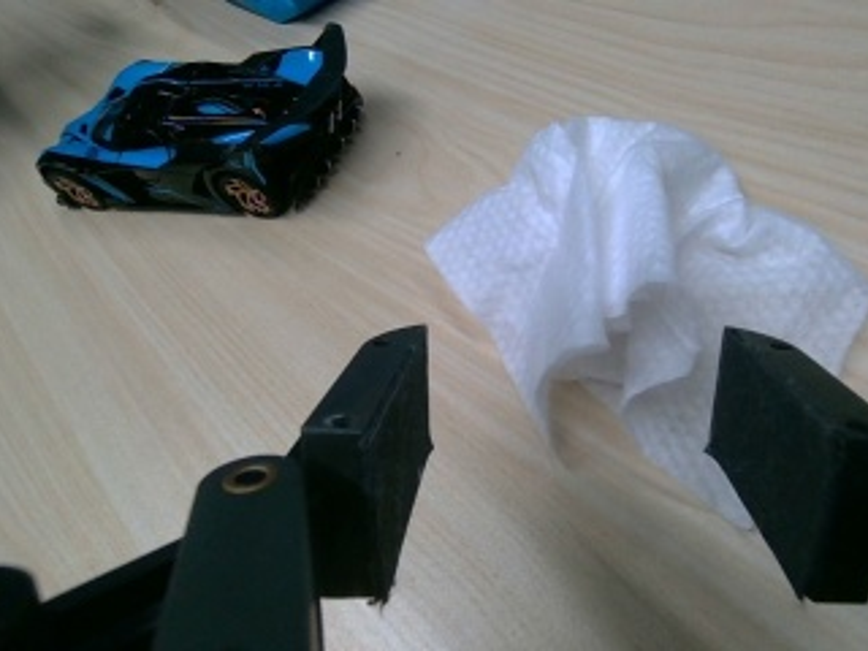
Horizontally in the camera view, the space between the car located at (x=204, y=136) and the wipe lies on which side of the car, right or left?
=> right
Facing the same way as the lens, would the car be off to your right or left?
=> left
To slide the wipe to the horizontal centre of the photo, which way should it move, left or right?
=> left
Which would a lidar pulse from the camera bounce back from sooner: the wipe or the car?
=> the wipe
